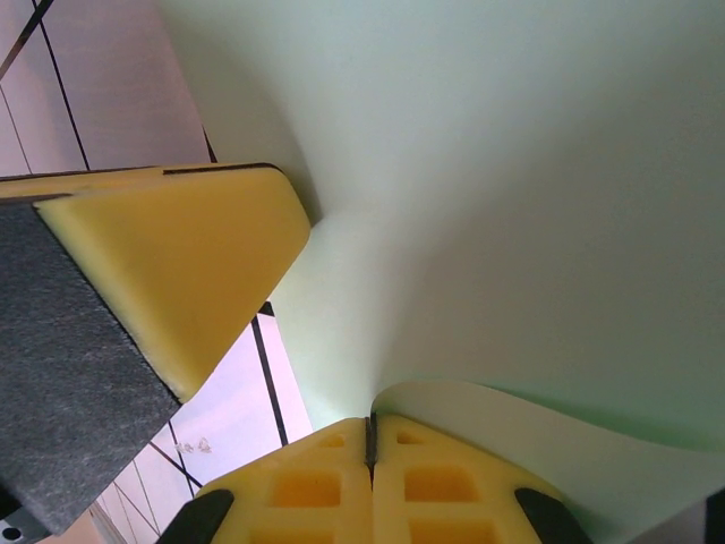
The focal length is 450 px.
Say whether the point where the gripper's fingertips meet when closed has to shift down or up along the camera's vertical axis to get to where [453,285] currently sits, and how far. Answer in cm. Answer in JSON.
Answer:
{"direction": "up", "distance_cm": 3.3}

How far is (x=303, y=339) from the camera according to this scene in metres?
0.107

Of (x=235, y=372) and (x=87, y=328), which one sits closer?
(x=87, y=328)

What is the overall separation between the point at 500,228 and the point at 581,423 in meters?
0.030

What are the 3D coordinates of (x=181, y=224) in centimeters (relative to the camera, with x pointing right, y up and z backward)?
(-2.7, 0.8, -6.8)

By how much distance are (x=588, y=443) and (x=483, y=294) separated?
26 millimetres

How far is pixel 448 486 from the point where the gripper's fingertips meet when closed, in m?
0.025

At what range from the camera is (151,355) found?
2.58 inches

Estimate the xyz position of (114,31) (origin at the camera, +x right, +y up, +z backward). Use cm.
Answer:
(-6.9, 6.9, -12.4)

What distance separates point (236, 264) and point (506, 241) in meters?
0.043

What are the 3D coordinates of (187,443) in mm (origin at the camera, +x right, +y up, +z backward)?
(-78, -74, -198)

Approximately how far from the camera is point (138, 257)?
0.205 feet

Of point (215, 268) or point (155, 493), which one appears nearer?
point (215, 268)

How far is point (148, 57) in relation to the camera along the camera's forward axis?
116 millimetres

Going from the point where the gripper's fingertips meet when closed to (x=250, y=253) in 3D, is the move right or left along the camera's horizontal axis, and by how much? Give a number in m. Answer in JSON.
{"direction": "left", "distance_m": 0.021}

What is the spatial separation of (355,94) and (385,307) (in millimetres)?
38

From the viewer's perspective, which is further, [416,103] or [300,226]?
[300,226]

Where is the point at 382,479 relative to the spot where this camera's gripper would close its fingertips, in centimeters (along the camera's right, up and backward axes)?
(0.1, 0.4, 2.7)

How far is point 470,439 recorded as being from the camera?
0.261 feet

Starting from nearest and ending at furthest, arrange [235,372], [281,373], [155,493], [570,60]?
1. [570,60]
2. [281,373]
3. [235,372]
4. [155,493]

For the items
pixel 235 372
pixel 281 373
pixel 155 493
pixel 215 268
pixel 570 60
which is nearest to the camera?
pixel 570 60

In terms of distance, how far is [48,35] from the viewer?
161 millimetres

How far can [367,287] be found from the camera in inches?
3.38

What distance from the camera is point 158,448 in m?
0.238

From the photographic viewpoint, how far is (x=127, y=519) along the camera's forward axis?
0.396 metres

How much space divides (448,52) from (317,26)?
2.6 cm
